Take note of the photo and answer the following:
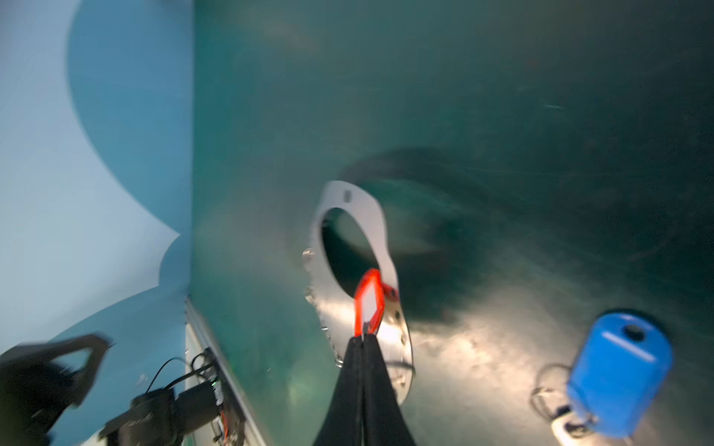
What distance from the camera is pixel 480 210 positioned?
0.465 ft

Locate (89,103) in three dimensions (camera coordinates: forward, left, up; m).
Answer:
(0.507, 0.548, 0.189)

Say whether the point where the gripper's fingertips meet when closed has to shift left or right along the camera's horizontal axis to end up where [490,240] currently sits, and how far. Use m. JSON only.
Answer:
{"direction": "right", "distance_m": 0.073}

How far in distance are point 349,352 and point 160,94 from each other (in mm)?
723

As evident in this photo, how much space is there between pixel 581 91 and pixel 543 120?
17 millimetres

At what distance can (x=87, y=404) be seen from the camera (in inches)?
23.01

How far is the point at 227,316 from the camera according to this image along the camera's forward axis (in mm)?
454

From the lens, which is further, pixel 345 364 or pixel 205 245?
pixel 205 245

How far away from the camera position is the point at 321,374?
0.25m

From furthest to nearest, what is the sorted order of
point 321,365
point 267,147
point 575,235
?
point 267,147 > point 321,365 > point 575,235

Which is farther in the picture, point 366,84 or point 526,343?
point 366,84

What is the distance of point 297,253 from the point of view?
0.918ft

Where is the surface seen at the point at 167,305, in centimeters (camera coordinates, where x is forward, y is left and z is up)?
(65.2, 50.1, -24.9)

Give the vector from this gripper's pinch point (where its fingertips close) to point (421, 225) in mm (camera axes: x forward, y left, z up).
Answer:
(74, -43, 37)

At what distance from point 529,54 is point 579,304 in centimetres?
11.3

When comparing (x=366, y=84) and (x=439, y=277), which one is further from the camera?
(x=366, y=84)

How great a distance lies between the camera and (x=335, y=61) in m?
0.23

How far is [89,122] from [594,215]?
2.572 feet

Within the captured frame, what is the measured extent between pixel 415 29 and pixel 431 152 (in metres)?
0.08

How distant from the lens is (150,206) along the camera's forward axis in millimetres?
593

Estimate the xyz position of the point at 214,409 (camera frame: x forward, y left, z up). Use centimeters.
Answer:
(43.6, 25.3, -33.6)

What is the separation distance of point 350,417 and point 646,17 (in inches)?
6.53

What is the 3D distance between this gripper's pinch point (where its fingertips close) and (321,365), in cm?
19.4

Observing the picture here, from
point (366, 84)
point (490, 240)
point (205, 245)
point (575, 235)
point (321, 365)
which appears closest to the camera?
point (575, 235)

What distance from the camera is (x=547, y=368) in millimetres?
122

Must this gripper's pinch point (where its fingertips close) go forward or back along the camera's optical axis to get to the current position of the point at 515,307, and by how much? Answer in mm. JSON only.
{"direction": "forward", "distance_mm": 37}

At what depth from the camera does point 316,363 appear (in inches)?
10.20
